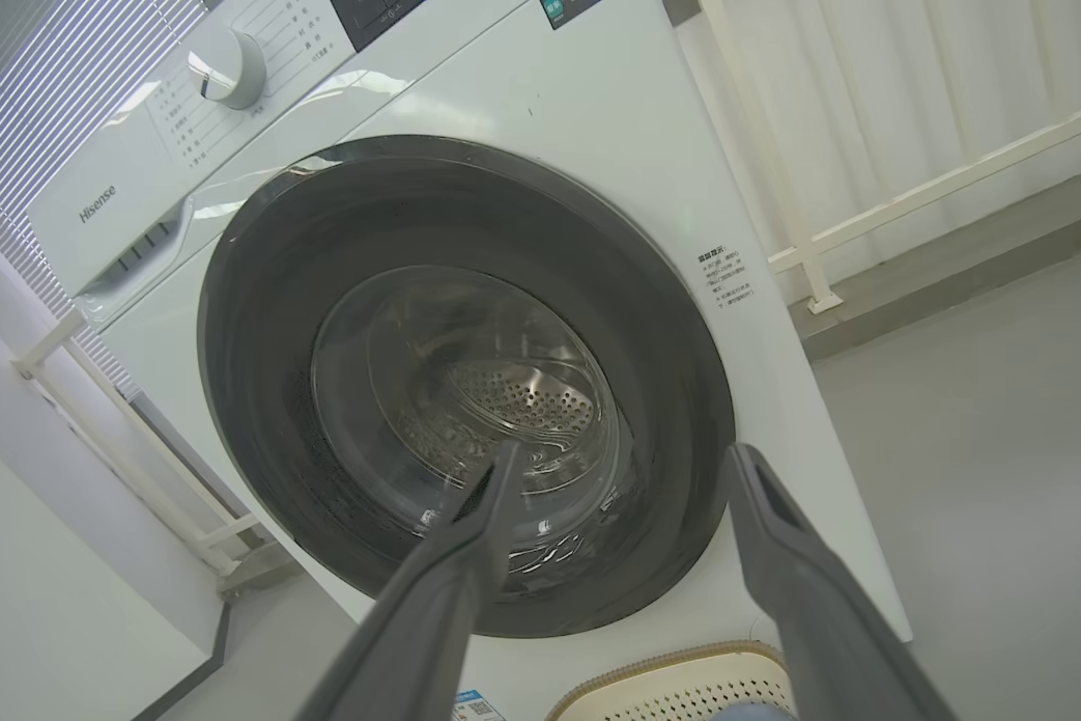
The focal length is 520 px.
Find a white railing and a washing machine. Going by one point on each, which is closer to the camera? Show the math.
White railing: at (200, 537), depth ≈ 143.1 cm
Washing machine: at (394, 226), depth ≈ 36.5 cm
Comparison: 36.5 < 143.1
Answer: washing machine
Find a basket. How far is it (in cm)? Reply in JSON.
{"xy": [675, 688], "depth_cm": 53.0}
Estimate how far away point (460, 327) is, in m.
0.473
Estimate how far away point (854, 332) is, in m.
1.107
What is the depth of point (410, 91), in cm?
35.9
